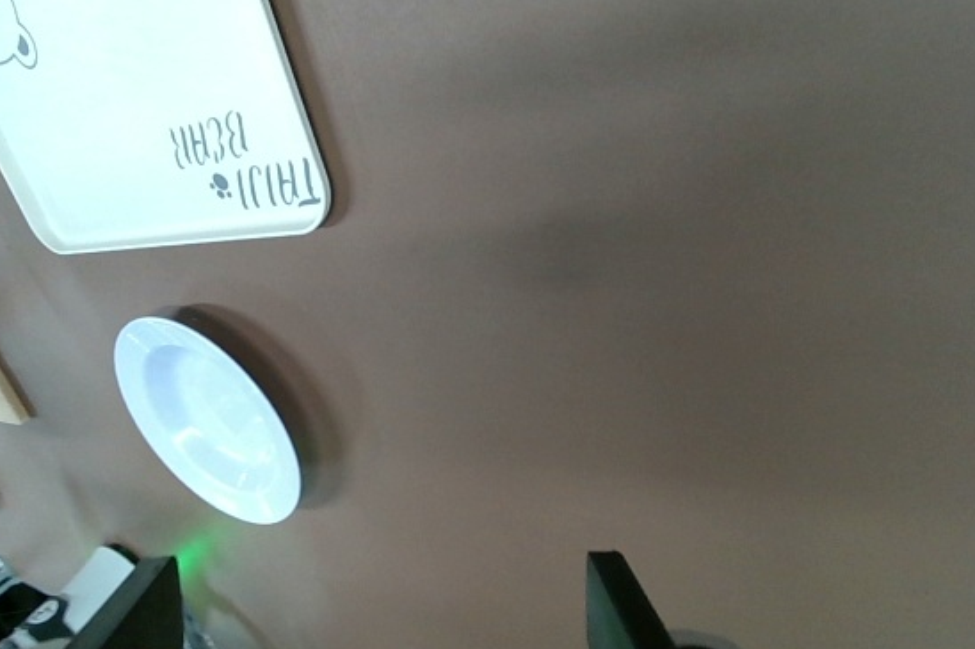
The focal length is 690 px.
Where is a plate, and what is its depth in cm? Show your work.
Position in the image: (209, 420)
Endpoints: (127, 324), (287, 517)
Size in pixels = sqrt((287 - 127)**2 + (517 - 324)**2) = 251 px
Real size ~ 21.8 cm
Depth = focal length * real size / size in pixels = 690 * 21.8 / 251 = 59.9 cm
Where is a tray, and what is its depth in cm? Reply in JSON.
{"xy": [107, 63], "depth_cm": 49.3}
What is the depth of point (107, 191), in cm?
56.9
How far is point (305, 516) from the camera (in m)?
0.66
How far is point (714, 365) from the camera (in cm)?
36.0
